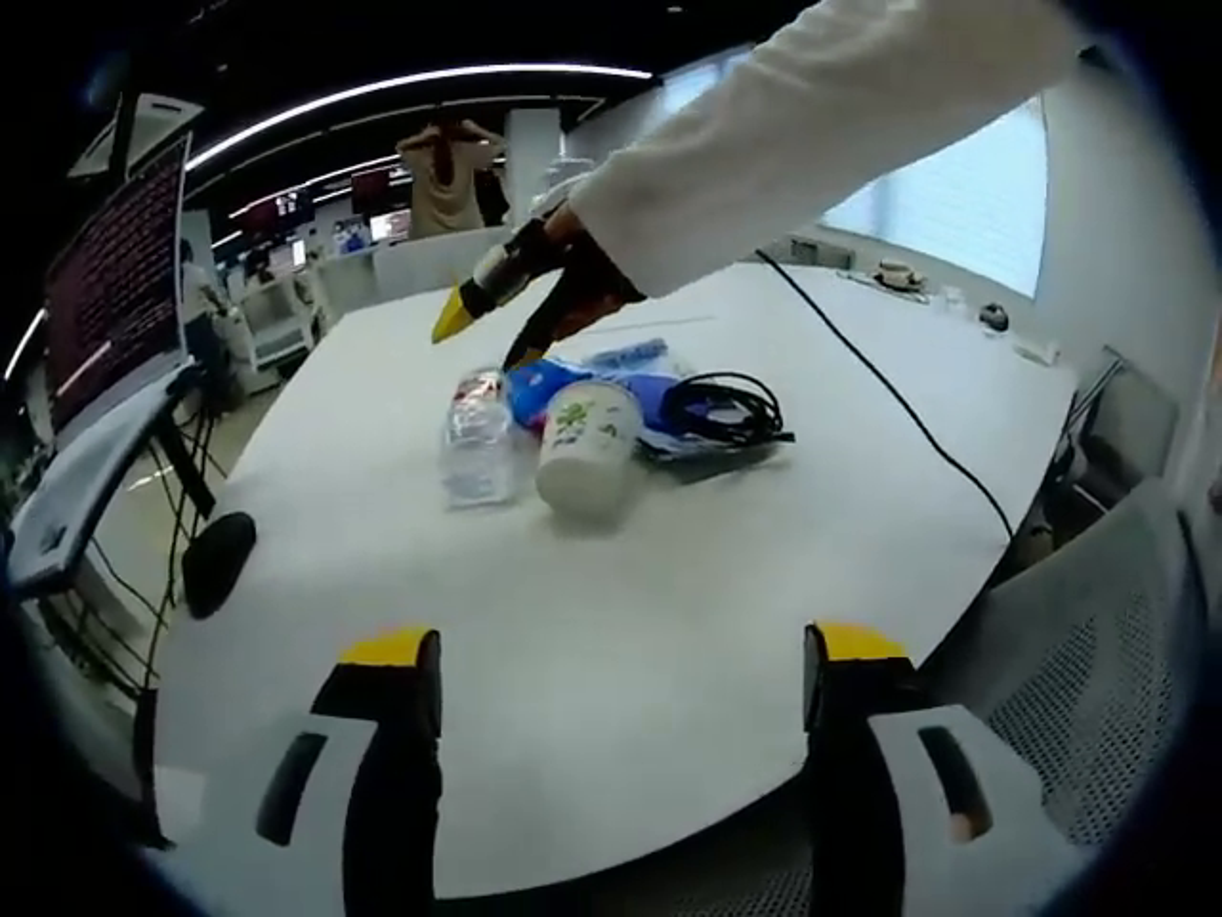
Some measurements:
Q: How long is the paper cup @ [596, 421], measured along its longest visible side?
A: 9.5cm
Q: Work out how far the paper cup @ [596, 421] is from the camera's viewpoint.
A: 26.2cm
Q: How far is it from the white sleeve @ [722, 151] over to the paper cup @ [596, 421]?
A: 19.1cm
